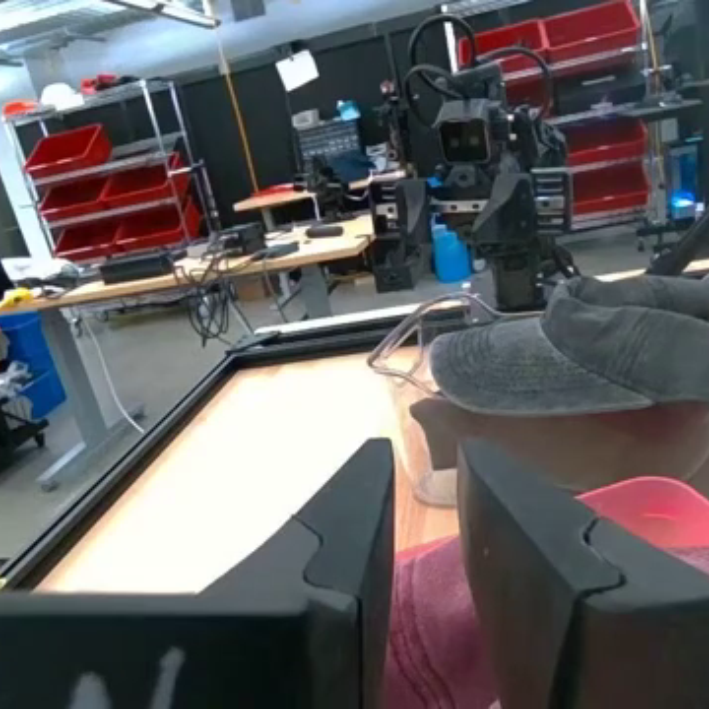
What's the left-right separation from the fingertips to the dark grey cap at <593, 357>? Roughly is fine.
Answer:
Roughly 12 centimetres right for the dark grey cap at <593, 357>.
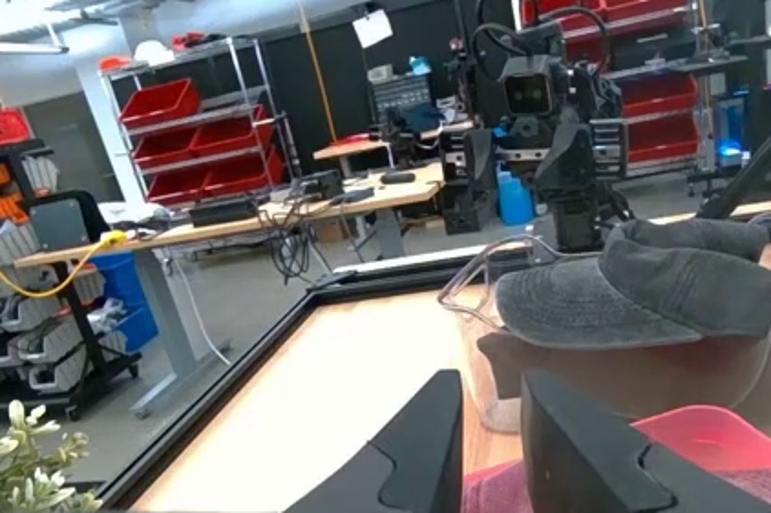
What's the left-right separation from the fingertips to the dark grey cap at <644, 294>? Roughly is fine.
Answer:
Roughly 12 centimetres right for the dark grey cap at <644, 294>.
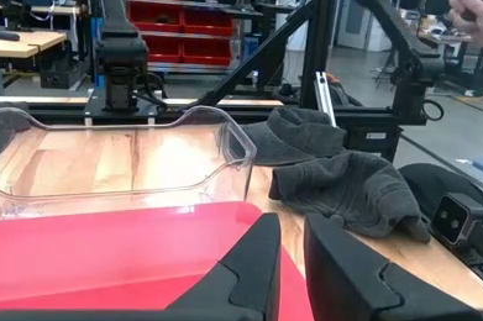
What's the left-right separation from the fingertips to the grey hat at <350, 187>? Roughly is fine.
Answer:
Roughly 10 centimetres right for the grey hat at <350, 187>.
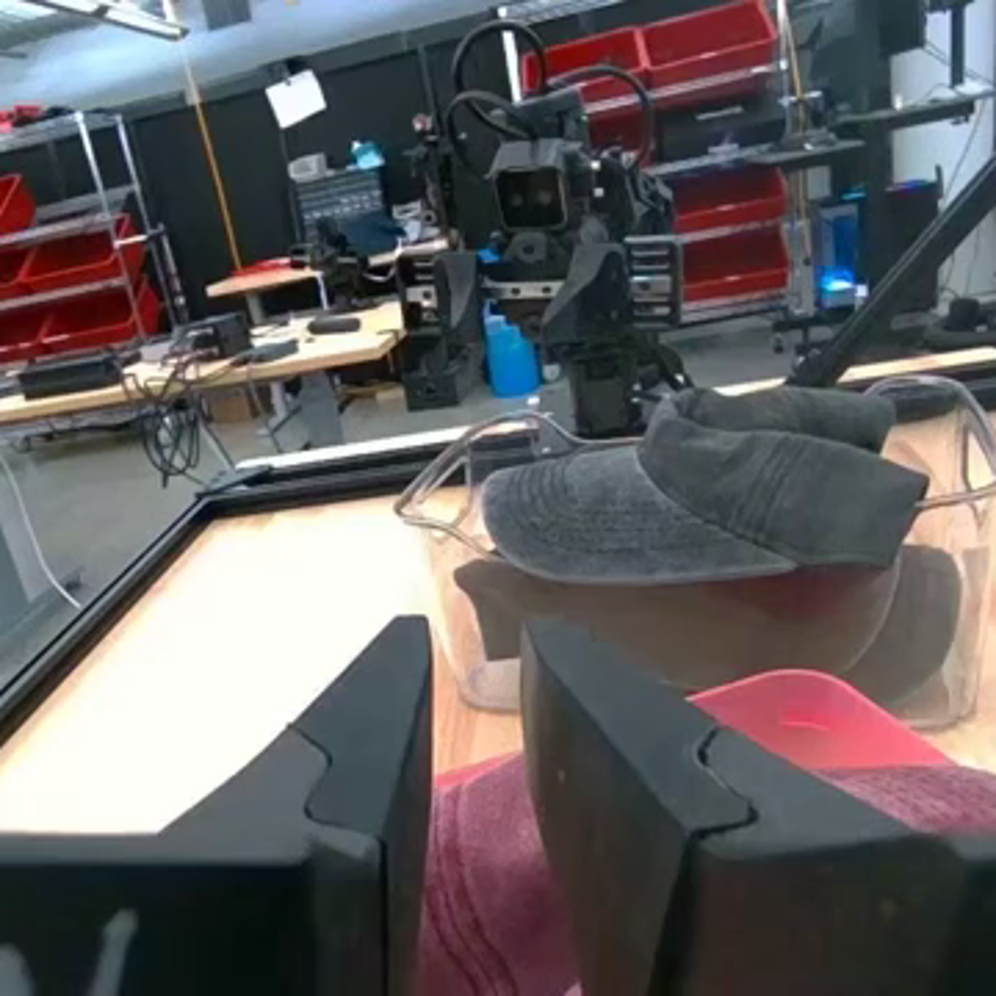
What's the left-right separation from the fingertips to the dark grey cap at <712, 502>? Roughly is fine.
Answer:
Roughly 12 centimetres right for the dark grey cap at <712, 502>.
